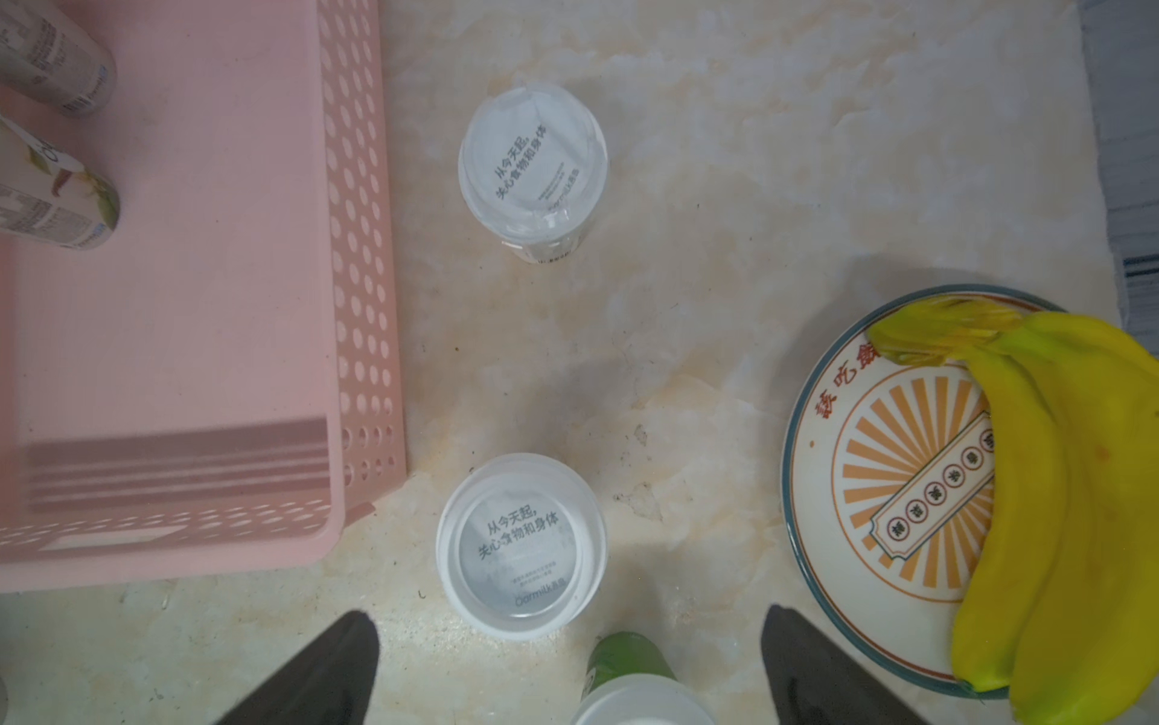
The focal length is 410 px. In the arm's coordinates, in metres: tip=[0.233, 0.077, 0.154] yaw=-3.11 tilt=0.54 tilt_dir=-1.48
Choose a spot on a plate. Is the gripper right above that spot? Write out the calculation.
Plate: pixel (878, 476)
Spot straight below the gripper: (581, 531)
Offset right in the picture: about 0.165 m
Offset up in the picture: about 0.013 m
Picture right, in the arm's axes = (cos(yaw), sin(yaw)) = (cos(-3.11), sin(-3.11)) = (-1.000, -0.032)
Picture up, in the arm's axes = (-sin(yaw), cos(yaw)) = (0.032, -1.000)
Move = offset right * picture right + offset up * picture up = 0.165 * (-1.000, -0.032) + 0.013 * (0.032, -1.000) = (-0.165, -0.018) m
Target = tip + move = (0.233, 0.077) + (-0.165, -0.018) = (0.068, 0.059) m
Distance to move = sqrt((-0.165)^2 + (-0.018)^2) = 0.166 m
Lined up (within 0.02 m)? 0.166 >= 0.02, so no
